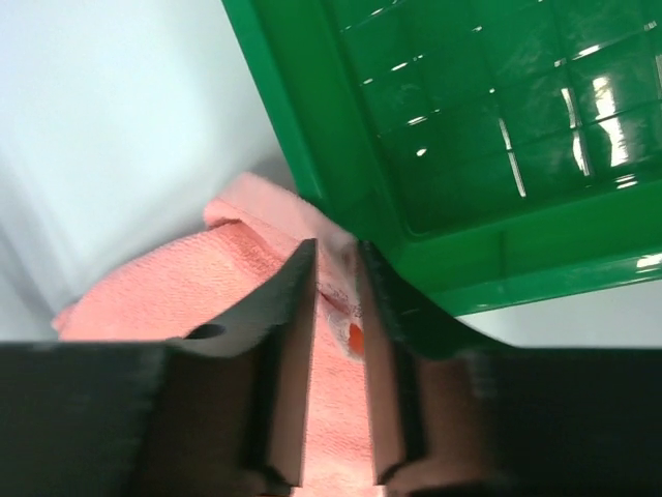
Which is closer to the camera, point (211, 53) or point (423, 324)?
point (423, 324)

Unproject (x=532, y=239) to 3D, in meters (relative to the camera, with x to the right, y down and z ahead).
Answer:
(0.088, -0.005, 0.180)

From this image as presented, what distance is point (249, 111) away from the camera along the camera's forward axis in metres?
0.240

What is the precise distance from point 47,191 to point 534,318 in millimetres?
362

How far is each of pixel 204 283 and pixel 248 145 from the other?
96 mm

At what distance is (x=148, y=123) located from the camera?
10.65 inches

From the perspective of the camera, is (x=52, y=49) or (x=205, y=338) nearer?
(x=205, y=338)

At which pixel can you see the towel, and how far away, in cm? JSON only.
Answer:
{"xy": [196, 280], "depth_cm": 27.1}

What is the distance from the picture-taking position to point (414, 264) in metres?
0.204

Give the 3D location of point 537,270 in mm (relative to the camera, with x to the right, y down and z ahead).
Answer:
(83, 8, 165)

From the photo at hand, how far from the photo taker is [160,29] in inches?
10.04

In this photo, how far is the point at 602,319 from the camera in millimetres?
188

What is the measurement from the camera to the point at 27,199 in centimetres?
33.3

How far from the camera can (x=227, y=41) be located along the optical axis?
238 millimetres

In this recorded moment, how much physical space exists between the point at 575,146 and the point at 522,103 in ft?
0.100

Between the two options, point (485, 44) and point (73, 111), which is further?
point (73, 111)

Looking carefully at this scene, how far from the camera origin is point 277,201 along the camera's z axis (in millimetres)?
180

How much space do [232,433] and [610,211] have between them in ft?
0.589
